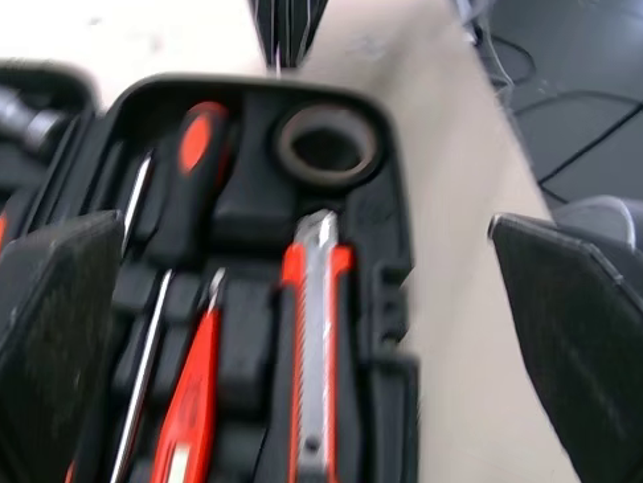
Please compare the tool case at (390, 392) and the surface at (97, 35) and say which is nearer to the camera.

the tool case at (390, 392)

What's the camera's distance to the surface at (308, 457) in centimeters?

about 16.6 cm

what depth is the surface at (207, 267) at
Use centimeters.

about 22.3 cm

